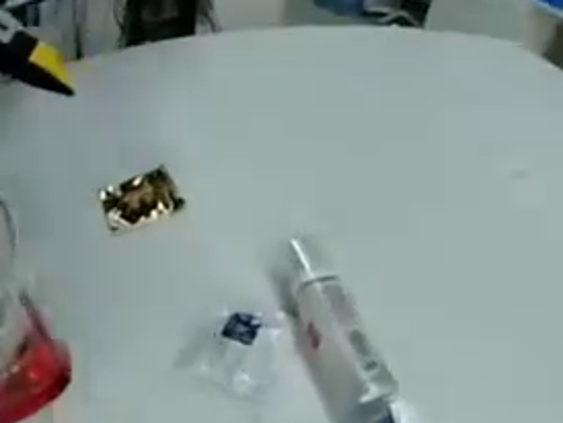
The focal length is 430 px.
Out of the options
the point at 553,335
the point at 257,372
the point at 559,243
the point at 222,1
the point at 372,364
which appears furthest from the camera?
the point at 222,1

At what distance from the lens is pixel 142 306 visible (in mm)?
273

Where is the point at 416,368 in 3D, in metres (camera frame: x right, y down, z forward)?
(0.083, 0.097, 0.246)

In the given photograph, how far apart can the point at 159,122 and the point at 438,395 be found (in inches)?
14.85

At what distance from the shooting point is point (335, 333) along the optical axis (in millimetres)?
234

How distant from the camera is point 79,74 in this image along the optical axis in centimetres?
55.2

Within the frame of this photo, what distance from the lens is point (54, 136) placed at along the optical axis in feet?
1.414

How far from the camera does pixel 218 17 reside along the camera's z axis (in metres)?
1.963

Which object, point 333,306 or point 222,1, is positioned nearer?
point 333,306

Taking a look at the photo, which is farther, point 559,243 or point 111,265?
point 559,243

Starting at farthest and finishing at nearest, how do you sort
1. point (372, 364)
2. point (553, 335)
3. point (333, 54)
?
point (333, 54) → point (553, 335) → point (372, 364)

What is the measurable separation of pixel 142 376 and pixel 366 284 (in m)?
0.164

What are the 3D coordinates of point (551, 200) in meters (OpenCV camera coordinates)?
(0.290, -0.024, 0.407)

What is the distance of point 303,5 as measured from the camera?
3421 mm

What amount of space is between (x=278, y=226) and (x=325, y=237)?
0.038m

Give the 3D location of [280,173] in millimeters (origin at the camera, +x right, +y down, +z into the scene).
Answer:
(-2, -34, 389)

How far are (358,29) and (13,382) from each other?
0.792 m

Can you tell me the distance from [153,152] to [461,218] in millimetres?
293

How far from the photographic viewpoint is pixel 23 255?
0.991ft

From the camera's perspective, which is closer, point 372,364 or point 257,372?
point 372,364

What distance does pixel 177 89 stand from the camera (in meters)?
0.510

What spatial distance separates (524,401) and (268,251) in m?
0.209

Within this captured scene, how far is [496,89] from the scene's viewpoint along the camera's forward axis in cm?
63.0
